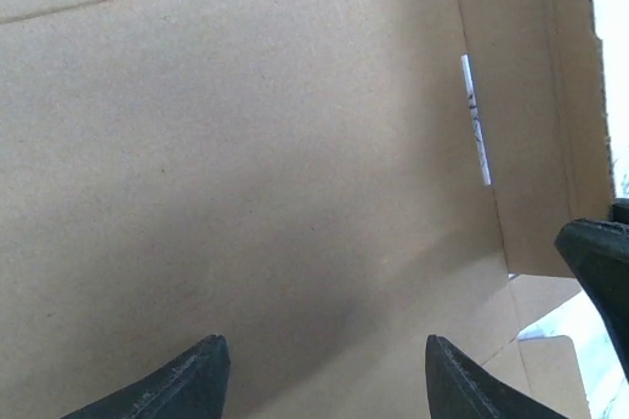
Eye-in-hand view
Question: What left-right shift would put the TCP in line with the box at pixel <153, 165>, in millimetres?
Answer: Left 43 mm.

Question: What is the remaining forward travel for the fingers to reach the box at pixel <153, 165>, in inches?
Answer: 1.1 in.

